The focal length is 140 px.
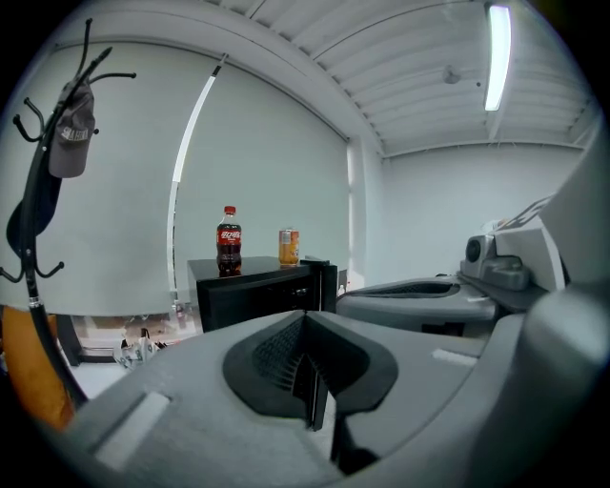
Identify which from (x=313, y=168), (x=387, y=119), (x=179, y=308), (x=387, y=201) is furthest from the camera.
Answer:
(x=387, y=201)

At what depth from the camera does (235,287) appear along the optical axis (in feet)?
0.94

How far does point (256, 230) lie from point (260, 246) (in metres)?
0.11

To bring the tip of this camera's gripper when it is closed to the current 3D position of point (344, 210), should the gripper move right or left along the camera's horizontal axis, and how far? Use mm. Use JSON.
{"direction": "right", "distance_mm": 479}

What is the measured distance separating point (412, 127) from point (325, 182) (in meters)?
1.92

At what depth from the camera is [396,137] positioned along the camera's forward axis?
76.26 inches

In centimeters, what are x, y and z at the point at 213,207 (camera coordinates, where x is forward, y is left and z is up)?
(71.8, 51.4, 20.0)

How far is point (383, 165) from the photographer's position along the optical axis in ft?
7.57

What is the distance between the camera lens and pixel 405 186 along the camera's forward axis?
210.3 centimetres

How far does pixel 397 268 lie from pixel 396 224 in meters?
0.76

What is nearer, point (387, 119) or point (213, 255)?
point (213, 255)

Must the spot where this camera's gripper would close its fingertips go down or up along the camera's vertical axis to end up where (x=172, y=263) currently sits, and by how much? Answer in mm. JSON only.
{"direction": "down", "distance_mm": 52}

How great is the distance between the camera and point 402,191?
2.14 metres

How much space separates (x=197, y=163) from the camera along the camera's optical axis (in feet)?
2.08

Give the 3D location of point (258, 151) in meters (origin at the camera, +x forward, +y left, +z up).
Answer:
(0.891, 0.323, 0.649)

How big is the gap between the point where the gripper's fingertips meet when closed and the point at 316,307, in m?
0.42

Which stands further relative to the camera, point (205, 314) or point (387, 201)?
point (387, 201)

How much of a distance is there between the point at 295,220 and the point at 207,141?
82.7cm

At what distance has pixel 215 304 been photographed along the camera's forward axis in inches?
10.00

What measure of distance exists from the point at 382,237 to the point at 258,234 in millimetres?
2002

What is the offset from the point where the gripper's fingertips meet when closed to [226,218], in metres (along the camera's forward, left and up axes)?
(0.219, 0.202, 0.113)

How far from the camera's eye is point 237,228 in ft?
1.10

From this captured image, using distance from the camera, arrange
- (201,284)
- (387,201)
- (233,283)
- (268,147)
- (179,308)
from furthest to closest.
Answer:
(387,201), (268,147), (179,308), (233,283), (201,284)

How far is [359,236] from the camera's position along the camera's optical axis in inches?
68.21

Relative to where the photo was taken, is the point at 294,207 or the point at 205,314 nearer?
the point at 205,314

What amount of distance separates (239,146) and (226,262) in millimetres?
865

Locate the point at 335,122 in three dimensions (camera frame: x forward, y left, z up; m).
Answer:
(1.512, -0.391, 1.549)
